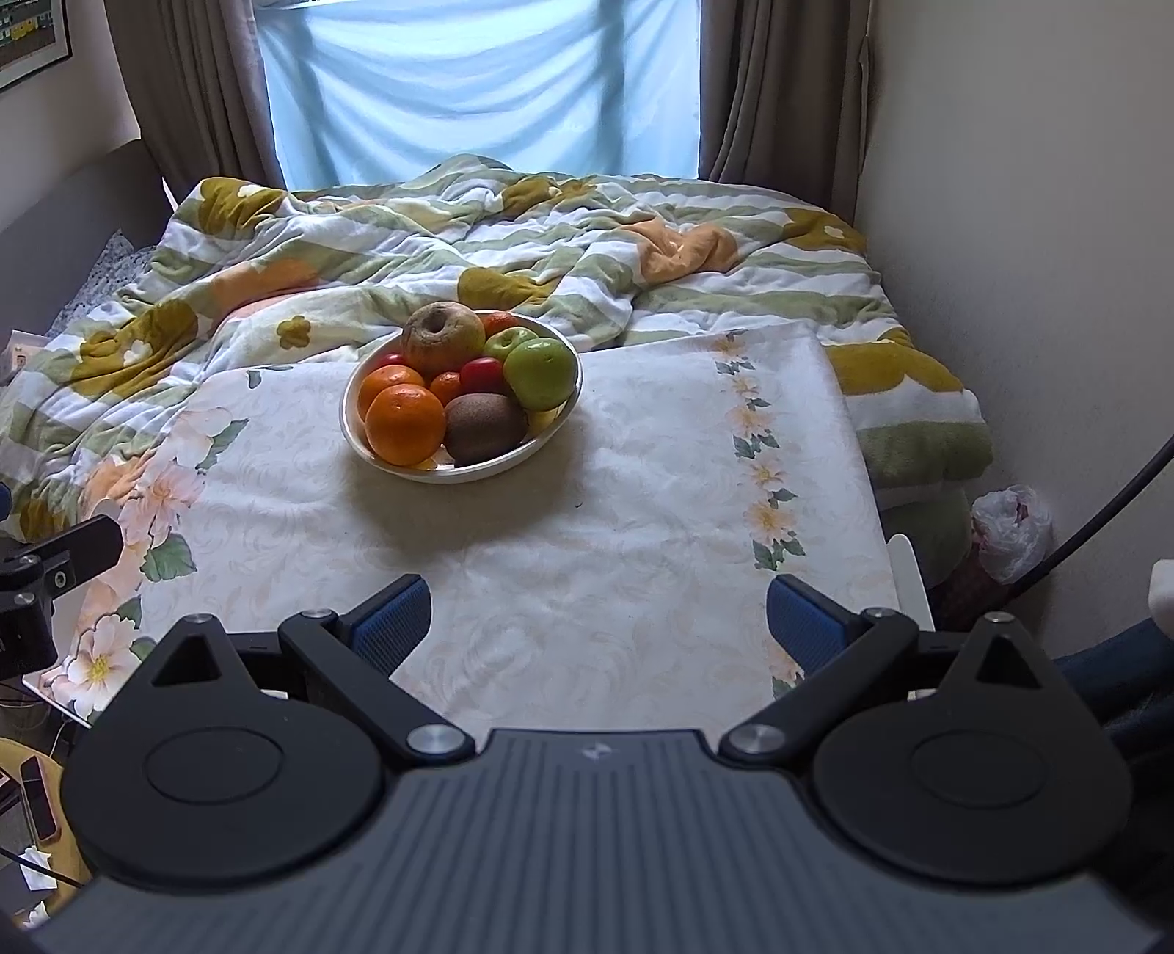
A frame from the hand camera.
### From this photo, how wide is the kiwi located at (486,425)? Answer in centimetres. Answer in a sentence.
The real-world width of the kiwi located at (486,425) is close to 6.0 centimetres.

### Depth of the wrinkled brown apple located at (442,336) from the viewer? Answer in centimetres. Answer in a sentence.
The wrinkled brown apple located at (442,336) lies at roughly 42.4 centimetres from the camera.

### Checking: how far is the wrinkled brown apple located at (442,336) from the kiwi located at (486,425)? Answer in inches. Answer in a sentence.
The kiwi located at (486,425) lies at a distance from the wrinkled brown apple located at (442,336) of about 3.8 inches.

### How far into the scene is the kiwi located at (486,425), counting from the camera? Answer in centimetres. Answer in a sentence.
In camera coordinates, the kiwi located at (486,425) has a depth of 38.4 centimetres.

